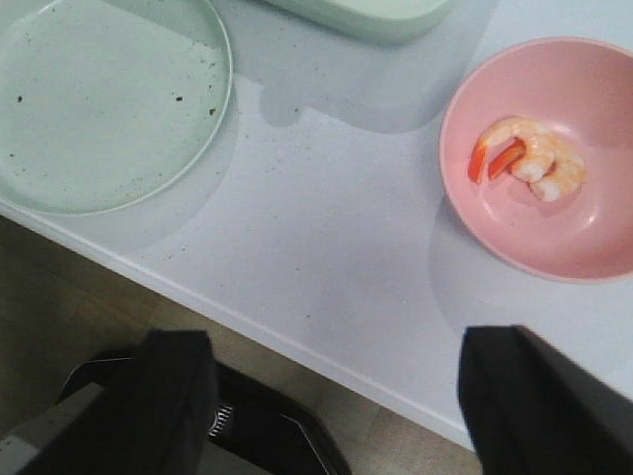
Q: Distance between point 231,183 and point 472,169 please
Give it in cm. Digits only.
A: 15.1
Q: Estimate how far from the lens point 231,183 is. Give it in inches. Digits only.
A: 13.7
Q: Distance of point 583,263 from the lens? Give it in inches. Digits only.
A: 11.4
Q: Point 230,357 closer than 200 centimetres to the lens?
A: Yep.
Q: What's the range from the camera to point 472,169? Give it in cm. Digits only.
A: 32.3
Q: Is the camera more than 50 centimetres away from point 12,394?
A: Yep.
